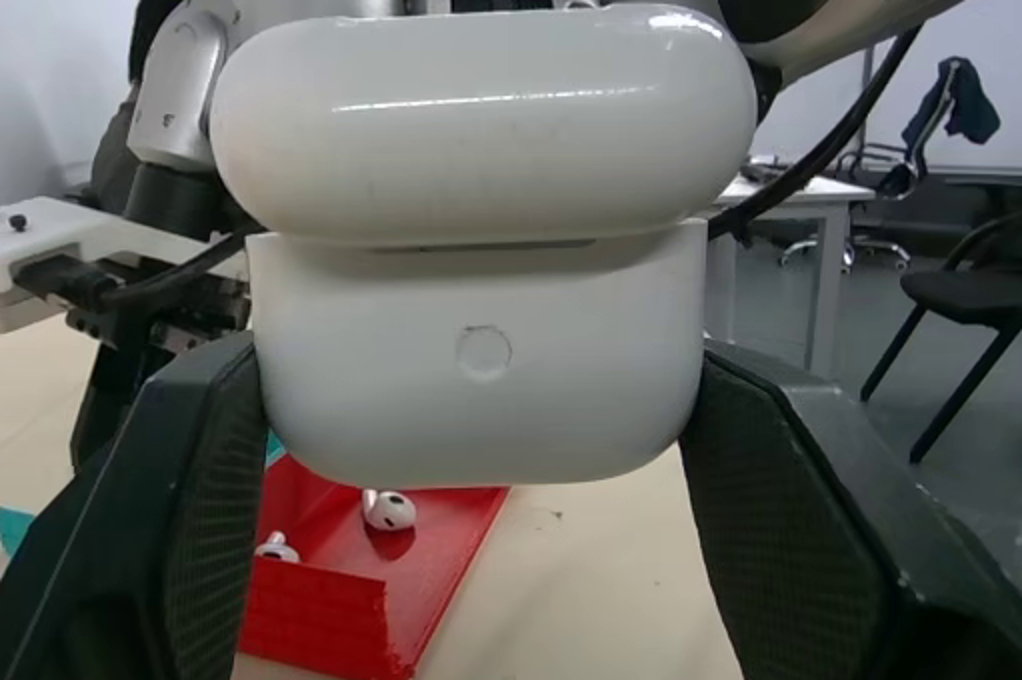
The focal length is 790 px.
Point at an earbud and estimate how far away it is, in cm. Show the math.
Position in the image: (387, 511)
Edge pixels: (363, 511), (415, 511)
Size in the image = 415 - 363 = 52 px
Real size ≈ 2.2 cm
Depth = focal length × real size / size in the image = 790 × 2.2 / 52 = 33.4 cm
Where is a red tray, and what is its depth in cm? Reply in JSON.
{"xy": [355, 611], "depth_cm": 22.9}
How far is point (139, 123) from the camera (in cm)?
28.3
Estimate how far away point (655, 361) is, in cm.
8.4
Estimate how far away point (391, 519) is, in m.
0.317
